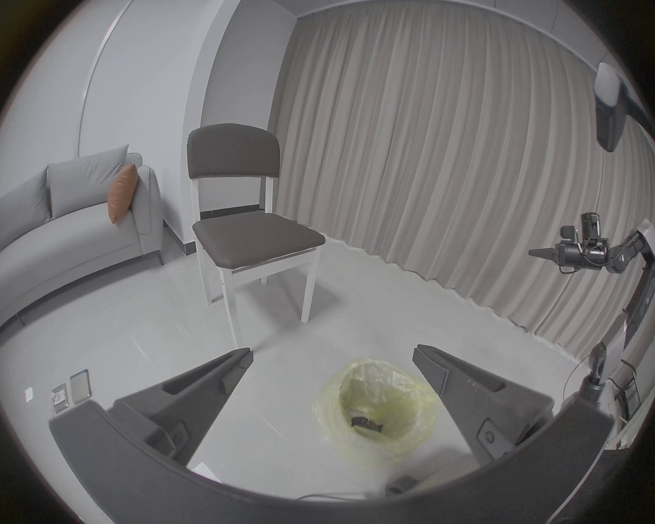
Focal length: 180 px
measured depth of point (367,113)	1.3 m
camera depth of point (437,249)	1.3 m
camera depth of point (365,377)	0.4 m
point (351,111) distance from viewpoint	1.4 m
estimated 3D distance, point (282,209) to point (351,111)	1.3 m
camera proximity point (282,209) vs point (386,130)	Point (386,130)
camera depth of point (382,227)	1.5 m
